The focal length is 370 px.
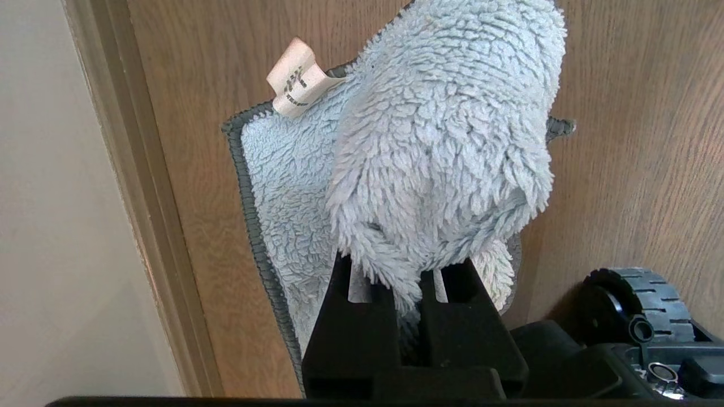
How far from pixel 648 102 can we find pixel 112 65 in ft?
1.965

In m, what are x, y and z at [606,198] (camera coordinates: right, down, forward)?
(0.326, -0.016, 0.487)

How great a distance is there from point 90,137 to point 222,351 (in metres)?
0.386

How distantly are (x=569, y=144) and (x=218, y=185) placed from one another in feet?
1.472

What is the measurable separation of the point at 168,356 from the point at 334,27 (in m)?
0.472

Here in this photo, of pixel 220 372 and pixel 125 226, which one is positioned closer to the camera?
pixel 125 226

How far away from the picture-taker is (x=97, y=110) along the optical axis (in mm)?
366

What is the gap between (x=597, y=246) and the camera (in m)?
0.517

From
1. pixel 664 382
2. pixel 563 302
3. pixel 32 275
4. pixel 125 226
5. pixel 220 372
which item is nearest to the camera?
pixel 32 275

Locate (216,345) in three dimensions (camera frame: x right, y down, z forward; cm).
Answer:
(-23.2, 21.8, 59.3)

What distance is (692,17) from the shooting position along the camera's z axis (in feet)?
1.306

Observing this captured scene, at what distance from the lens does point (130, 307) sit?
42.4cm

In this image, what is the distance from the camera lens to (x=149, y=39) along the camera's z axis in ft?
1.333

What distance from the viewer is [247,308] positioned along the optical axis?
56.2 centimetres

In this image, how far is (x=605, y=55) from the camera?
1.359ft

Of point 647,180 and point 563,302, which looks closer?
point 647,180

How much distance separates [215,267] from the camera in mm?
532

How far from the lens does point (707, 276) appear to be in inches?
20.99

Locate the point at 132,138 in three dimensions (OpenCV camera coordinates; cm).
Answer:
(-25.1, -7.9, 40.2)

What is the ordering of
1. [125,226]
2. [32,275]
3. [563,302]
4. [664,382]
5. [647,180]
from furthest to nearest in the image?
[563,302] → [647,180] → [125,226] → [664,382] → [32,275]

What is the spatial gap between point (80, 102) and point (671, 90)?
0.637 m

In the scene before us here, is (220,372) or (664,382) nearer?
(664,382)

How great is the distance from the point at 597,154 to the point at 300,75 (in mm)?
465
